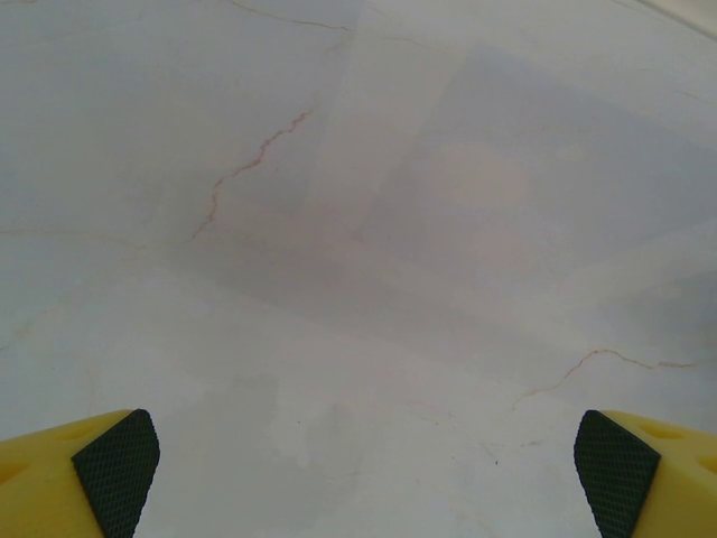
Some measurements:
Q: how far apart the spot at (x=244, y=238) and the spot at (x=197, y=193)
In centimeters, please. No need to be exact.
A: About 3 cm apart.
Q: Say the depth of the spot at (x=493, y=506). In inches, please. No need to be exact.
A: 8 in.
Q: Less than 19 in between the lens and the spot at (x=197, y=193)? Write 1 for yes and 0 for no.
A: 1
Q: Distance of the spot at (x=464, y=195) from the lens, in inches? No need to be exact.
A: Roughly 10 in from the viewpoint.
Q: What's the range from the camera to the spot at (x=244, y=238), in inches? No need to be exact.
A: Roughly 8 in.
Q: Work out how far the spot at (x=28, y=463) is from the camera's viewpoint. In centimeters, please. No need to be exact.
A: Looks like 7 cm.
